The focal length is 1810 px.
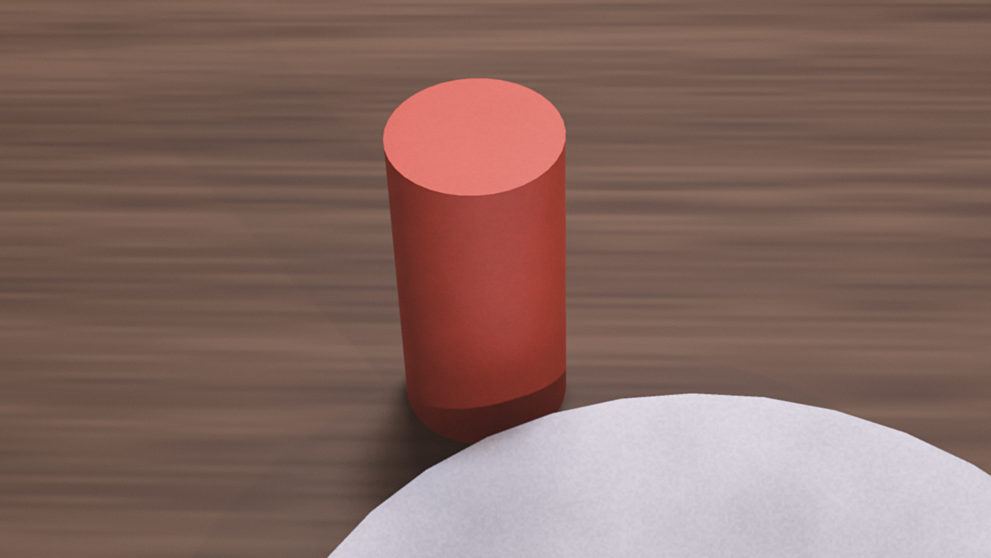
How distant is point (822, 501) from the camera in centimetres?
32.5

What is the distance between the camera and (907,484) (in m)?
0.323

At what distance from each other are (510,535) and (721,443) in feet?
0.141

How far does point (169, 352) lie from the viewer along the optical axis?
373 millimetres

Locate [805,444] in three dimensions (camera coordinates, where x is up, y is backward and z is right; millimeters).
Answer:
(-30, -330, 56)

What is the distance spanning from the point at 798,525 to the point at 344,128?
6.14 inches

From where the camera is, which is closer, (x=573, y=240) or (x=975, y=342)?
(x=975, y=342)

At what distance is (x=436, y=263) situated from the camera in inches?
12.65

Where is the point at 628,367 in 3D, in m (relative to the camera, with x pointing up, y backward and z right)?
(-0.018, -0.367, 0.027)

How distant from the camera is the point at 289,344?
1.228 ft

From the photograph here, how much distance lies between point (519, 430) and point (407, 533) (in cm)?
3.0

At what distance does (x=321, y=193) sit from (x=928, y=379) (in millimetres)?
140

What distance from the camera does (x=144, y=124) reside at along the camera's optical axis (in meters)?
0.427

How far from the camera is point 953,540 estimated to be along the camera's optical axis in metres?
0.316

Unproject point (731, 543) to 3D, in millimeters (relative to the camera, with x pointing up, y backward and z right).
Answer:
(-47, -325, 42)

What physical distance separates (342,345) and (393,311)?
1.4 centimetres

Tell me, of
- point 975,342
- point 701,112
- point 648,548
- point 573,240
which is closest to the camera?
point 648,548

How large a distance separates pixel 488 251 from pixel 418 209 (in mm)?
14

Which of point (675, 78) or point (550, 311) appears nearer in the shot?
point (550, 311)

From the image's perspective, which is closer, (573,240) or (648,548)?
(648,548)

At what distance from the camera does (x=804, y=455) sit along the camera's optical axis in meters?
0.329

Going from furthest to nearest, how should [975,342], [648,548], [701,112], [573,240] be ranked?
[701,112]
[573,240]
[975,342]
[648,548]

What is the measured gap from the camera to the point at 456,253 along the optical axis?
0.318 metres
